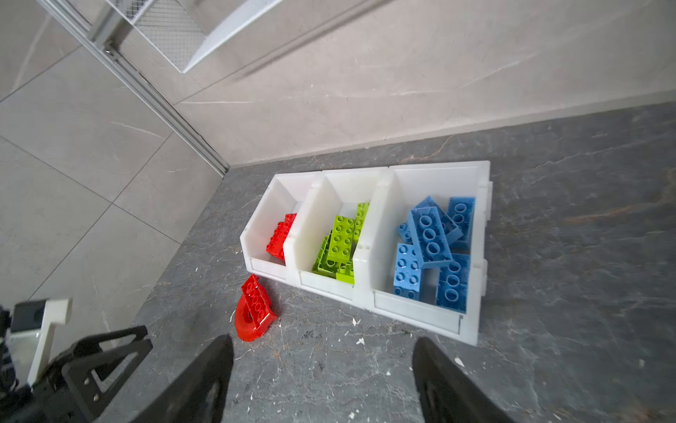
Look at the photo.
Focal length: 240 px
**Question:** Should an alarm that triggers when the blue lego at (454, 274) is right of the gripper in the camera view stay silent?
A) no
B) yes
**Answer:** A

**Question:** Poking the blue lego at (454, 274) so it moves away from the image's vertical centre line: left or right side?
A) right
B) left
**Answer:** B

